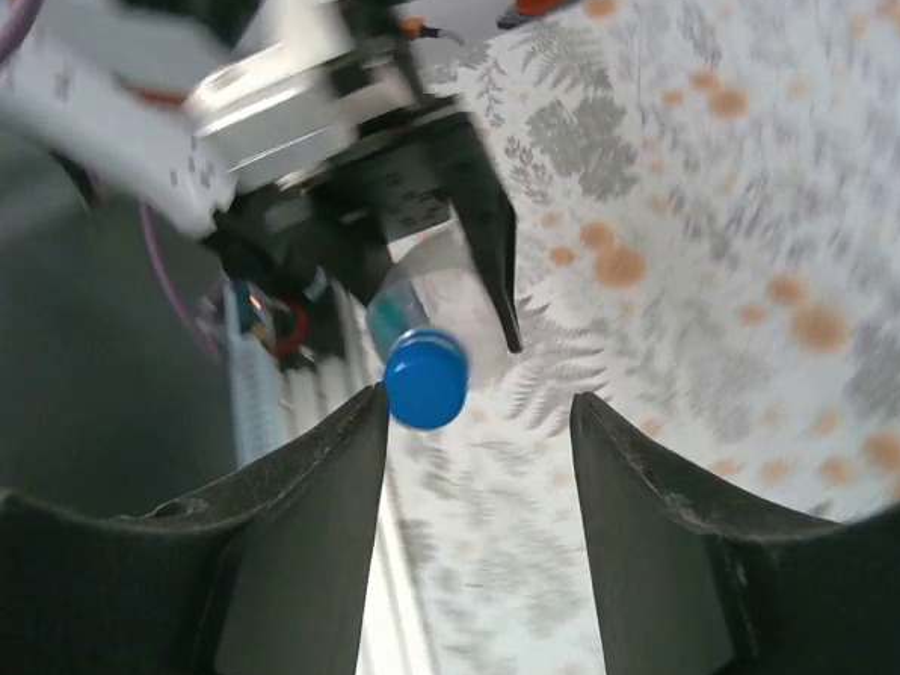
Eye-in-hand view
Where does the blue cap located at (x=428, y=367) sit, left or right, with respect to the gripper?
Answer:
Pretty sure it's left.
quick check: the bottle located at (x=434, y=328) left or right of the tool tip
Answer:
That's left.
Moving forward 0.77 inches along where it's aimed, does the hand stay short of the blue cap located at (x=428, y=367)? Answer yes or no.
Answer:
yes
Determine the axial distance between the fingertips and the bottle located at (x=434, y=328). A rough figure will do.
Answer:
0.07 meters from the fingertips.
